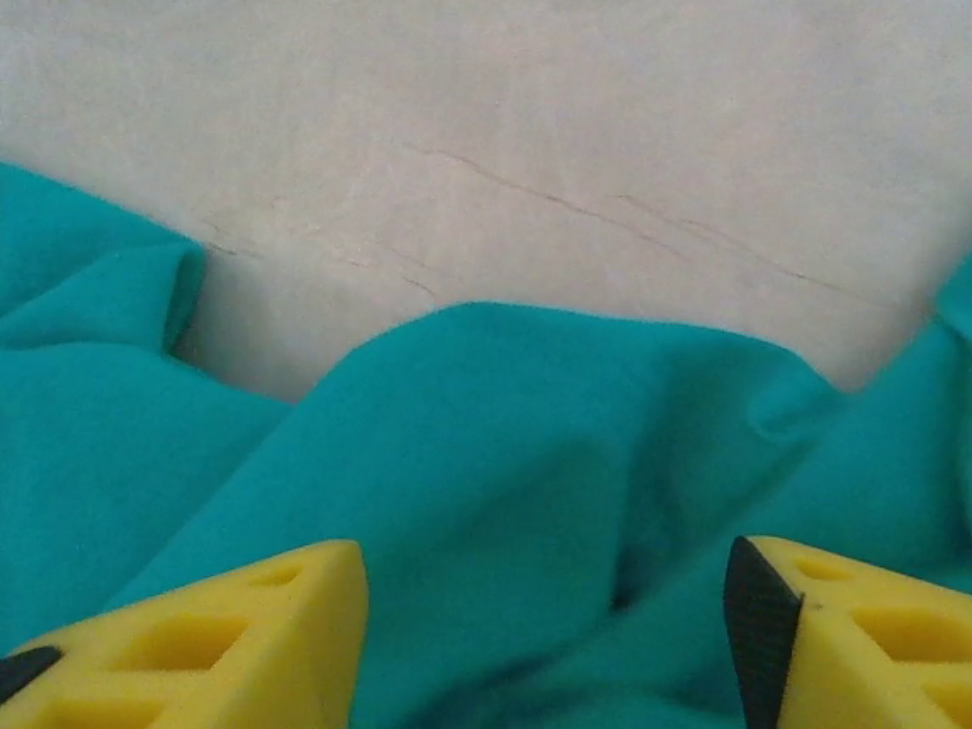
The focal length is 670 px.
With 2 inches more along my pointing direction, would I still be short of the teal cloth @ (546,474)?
no
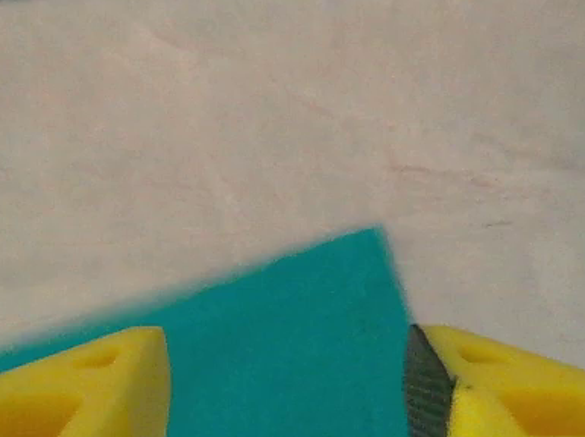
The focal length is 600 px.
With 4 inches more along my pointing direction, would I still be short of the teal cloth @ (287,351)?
no
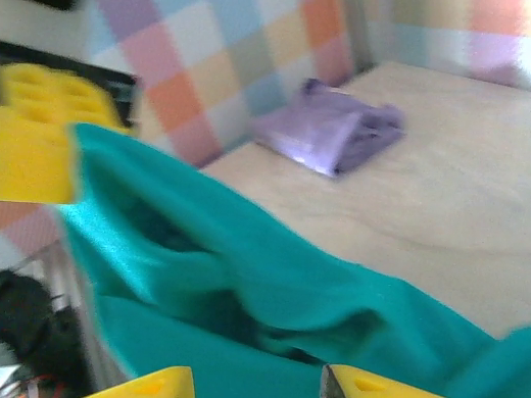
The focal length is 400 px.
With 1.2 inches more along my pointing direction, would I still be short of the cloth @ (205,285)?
yes
